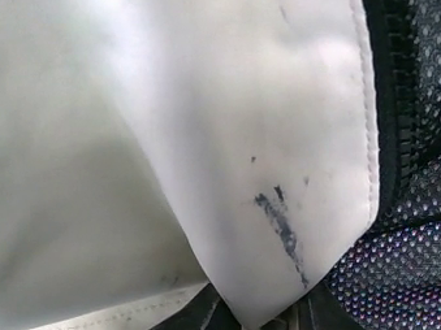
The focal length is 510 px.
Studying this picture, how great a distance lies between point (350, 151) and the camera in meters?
0.12

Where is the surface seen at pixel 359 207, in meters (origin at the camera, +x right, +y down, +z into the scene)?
(0.035, 0.010, 0.125)

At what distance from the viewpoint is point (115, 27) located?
0.12 meters

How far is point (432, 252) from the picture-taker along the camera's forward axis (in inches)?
5.08

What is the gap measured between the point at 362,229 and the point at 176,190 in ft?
0.16

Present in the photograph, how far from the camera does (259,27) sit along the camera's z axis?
0.379ft

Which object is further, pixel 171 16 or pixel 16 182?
pixel 16 182

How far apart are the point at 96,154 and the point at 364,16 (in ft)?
0.24

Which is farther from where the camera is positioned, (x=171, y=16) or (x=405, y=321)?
(x=405, y=321)

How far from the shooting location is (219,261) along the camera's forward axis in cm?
12.7

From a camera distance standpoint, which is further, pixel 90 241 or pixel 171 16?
pixel 90 241

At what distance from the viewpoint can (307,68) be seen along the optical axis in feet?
0.38

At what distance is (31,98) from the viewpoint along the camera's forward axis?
0.441ft

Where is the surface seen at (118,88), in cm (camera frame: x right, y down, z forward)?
(-2.3, -1.8, 12.7)

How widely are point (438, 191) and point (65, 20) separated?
0.318 feet

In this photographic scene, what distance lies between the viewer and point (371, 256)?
0.432 ft

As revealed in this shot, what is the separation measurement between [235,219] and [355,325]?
40mm
